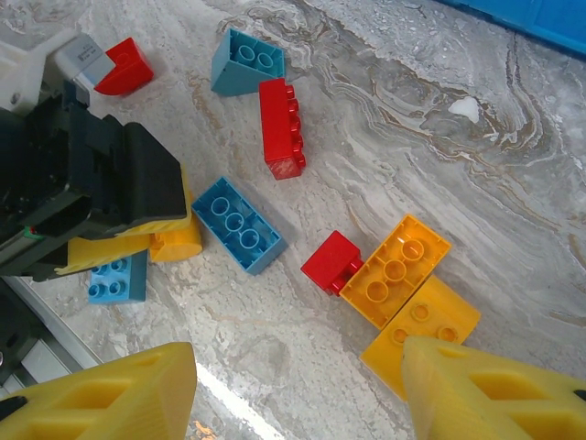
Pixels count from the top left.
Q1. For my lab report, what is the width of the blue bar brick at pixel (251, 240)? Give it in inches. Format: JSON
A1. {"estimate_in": 1.3}

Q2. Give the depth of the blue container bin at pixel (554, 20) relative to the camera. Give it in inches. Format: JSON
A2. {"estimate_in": 8.6}

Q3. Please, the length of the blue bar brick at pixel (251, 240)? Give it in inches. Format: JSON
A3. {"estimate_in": 2.6}

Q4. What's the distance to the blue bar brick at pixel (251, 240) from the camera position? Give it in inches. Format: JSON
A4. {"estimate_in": 9.4}

